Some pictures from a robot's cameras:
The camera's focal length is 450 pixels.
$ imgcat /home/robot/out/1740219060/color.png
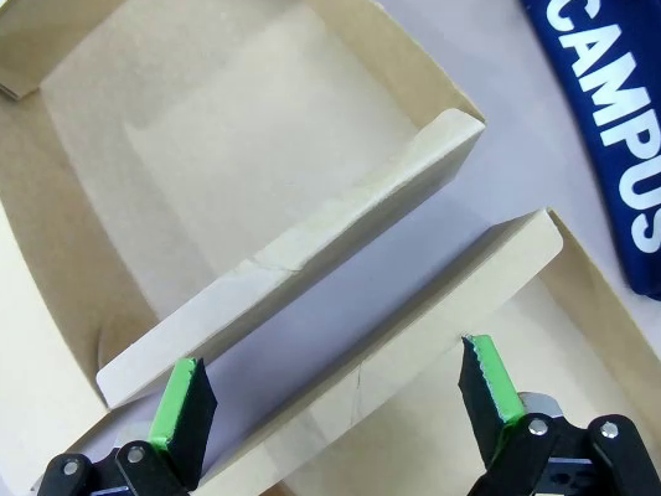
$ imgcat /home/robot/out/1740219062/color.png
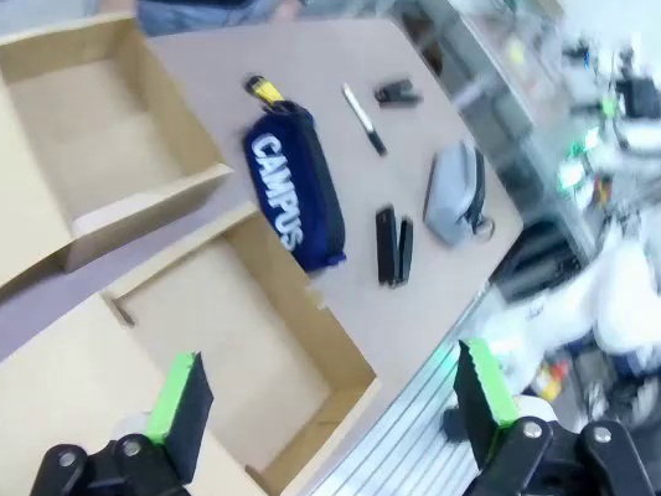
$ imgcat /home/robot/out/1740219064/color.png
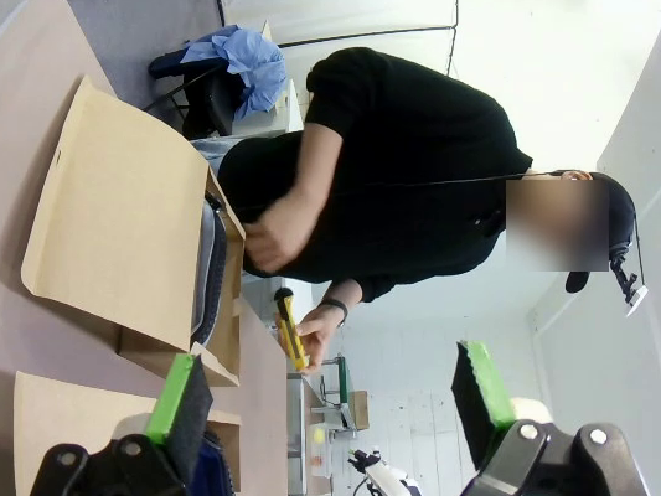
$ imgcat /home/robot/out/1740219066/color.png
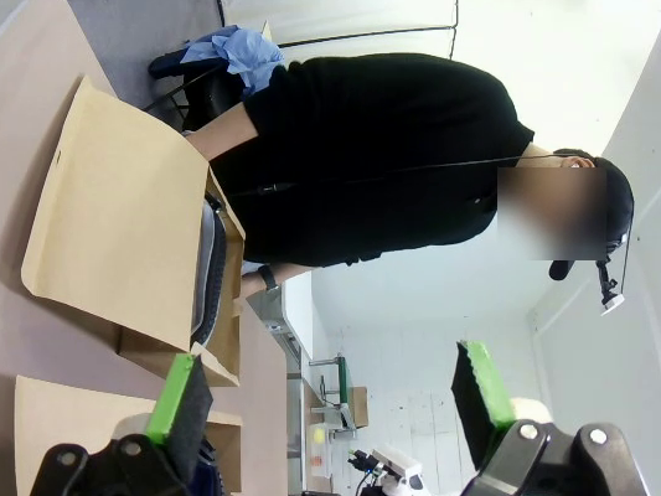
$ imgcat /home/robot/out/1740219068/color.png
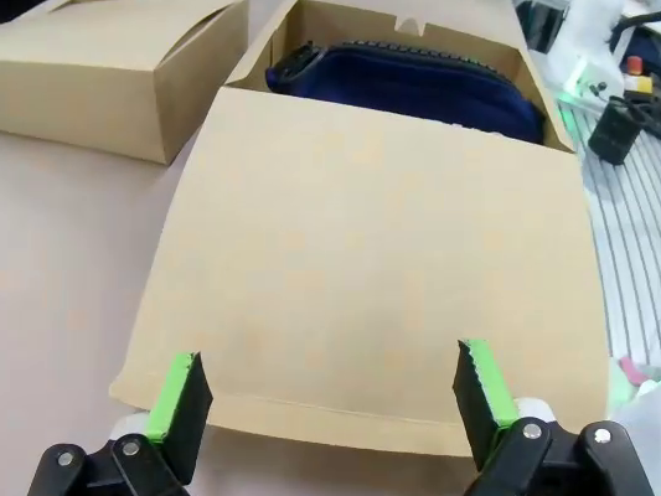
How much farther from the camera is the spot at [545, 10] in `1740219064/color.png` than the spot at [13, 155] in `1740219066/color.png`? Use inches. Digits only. 81.7
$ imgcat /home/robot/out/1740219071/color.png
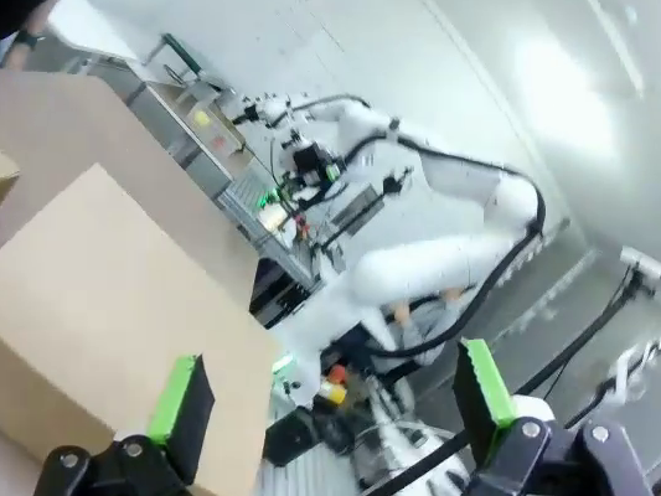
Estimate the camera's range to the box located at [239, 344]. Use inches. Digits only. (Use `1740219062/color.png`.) 18.7
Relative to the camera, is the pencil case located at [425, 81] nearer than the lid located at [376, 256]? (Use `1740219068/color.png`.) No.
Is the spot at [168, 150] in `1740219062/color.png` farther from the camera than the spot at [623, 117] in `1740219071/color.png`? No.
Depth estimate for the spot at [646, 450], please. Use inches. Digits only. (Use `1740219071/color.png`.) 78.2
